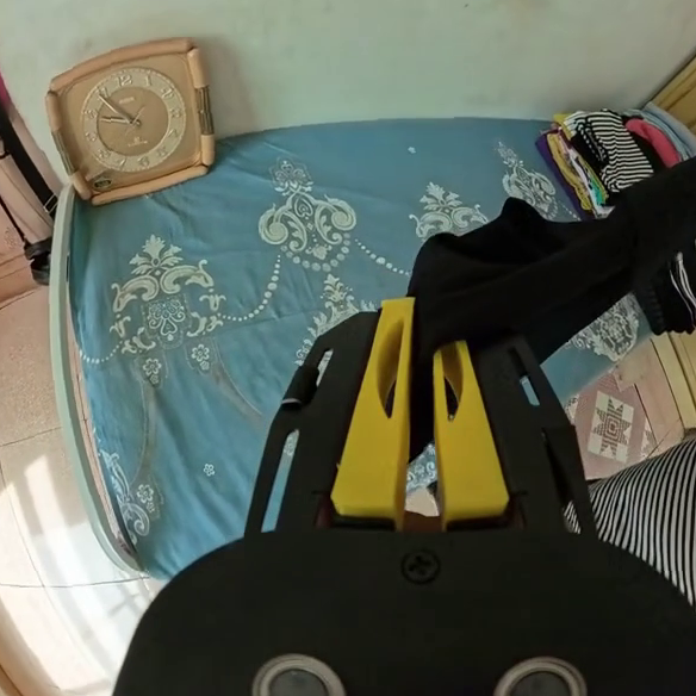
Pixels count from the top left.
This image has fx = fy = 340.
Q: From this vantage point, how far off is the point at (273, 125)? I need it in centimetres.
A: I'd say 71.6 cm.
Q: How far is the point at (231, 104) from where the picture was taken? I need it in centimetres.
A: I'd estimate 61.3 cm.
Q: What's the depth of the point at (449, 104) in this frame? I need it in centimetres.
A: That's 78.7 cm.
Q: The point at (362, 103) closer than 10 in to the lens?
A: No.
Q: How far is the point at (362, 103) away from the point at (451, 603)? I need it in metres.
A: Somewhere around 0.946 m.
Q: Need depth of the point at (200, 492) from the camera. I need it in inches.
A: Around 21.0 in.
